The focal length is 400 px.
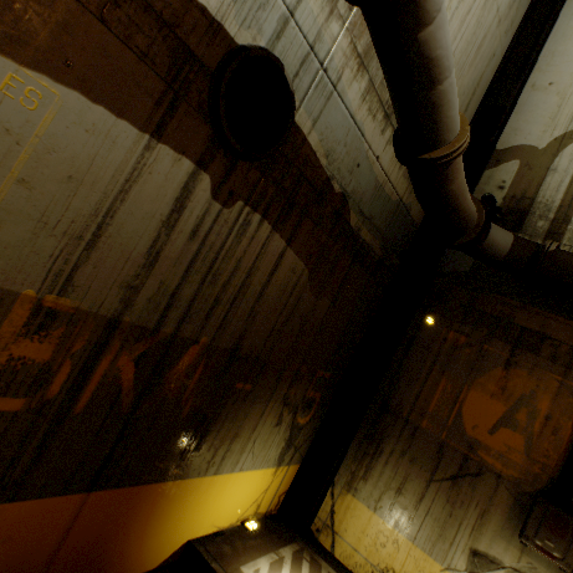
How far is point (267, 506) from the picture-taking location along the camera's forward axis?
5.75 m

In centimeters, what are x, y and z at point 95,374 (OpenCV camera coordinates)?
(-135, 63, 301)

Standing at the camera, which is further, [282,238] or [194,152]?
[282,238]

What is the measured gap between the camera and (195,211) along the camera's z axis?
10.2 ft

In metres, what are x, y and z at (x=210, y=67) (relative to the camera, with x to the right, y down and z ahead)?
(-0.51, -1.51, 2.76)

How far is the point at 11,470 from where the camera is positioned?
2.84 metres

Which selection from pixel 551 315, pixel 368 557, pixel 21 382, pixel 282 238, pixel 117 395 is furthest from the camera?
pixel 368 557

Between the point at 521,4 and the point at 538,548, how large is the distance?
7854mm

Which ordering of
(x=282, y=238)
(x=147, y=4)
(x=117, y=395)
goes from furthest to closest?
1. (x=282, y=238)
2. (x=117, y=395)
3. (x=147, y=4)

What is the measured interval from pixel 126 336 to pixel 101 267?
591mm

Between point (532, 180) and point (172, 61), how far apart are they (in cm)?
539

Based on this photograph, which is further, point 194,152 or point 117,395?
point 117,395

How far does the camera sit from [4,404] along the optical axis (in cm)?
264

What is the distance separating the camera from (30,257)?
243 centimetres

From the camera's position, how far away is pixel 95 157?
2.47m

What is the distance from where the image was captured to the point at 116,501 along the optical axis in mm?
3616

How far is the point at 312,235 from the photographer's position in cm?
427

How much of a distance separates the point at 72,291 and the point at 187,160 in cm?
116

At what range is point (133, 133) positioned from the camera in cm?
257

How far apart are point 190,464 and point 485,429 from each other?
12.0ft

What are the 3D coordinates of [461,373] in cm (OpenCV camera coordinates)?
(247, 121, 539)

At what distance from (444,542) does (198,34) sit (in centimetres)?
597

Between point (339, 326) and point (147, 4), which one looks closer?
point (147, 4)
